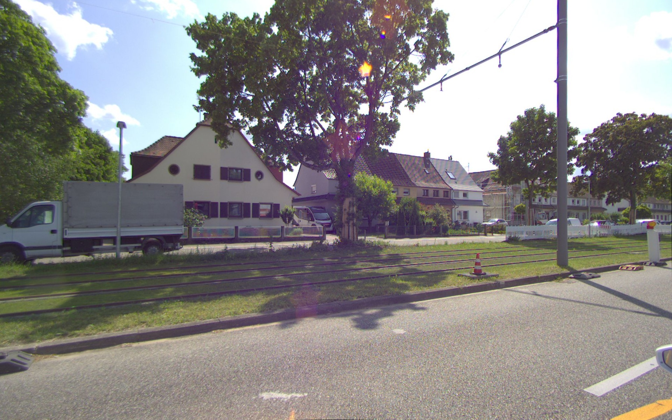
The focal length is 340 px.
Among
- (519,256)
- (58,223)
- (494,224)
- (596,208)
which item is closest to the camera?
(58,223)

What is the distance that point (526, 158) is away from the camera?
25.9m

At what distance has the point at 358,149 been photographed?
18469mm

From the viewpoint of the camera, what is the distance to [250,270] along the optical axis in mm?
9909

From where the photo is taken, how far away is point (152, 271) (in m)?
9.69

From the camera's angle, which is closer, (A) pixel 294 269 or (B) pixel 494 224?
(A) pixel 294 269

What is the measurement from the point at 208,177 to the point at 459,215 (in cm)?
3462

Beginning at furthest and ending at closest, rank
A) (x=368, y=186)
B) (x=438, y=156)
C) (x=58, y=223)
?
1. (x=438, y=156)
2. (x=368, y=186)
3. (x=58, y=223)

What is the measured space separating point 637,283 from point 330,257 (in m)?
9.05

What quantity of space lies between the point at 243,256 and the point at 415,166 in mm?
38344

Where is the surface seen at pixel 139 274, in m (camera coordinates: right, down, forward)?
(-5.14, 1.55, 8.90)

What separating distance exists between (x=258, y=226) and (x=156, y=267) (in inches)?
696

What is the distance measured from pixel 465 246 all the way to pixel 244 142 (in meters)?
19.6

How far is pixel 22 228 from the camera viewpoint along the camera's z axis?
1119 centimetres

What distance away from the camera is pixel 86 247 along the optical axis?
12.0 metres

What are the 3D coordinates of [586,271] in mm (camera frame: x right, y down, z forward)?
(6874, 1579, 9572)

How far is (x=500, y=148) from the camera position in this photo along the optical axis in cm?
2681

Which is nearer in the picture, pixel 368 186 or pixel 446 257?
pixel 446 257

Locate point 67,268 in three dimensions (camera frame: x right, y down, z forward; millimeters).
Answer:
(-7817, 1567, 9936)

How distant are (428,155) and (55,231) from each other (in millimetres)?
46919

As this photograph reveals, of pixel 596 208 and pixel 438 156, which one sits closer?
pixel 438 156

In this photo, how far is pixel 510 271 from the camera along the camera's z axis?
914cm

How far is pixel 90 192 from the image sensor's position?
39.8 ft
